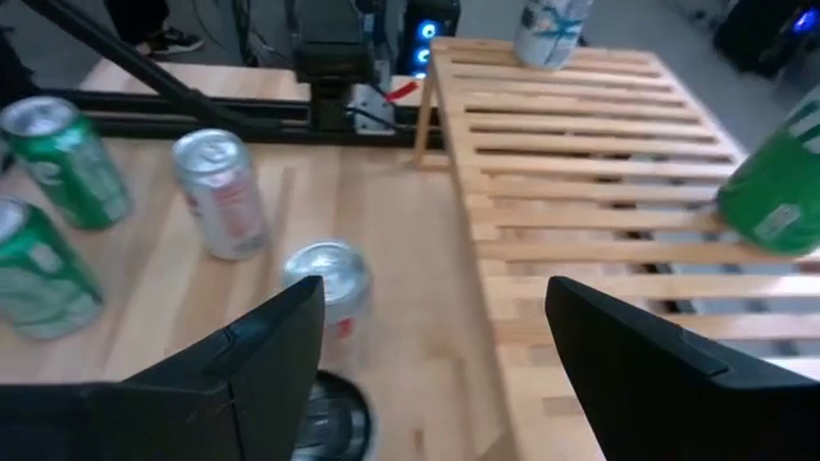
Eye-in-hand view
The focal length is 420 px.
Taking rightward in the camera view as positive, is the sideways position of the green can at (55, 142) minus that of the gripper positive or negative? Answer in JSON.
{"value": "negative"}
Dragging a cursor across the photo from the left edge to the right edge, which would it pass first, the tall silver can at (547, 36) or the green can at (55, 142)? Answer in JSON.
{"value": "the green can"}
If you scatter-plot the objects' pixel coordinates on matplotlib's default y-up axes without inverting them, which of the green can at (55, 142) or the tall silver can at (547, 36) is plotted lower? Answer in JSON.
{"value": "the tall silver can"}
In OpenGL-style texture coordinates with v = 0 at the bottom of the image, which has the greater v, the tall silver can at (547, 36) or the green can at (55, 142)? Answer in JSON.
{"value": "the tall silver can"}
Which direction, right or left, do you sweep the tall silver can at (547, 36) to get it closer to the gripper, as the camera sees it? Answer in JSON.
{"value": "left"}
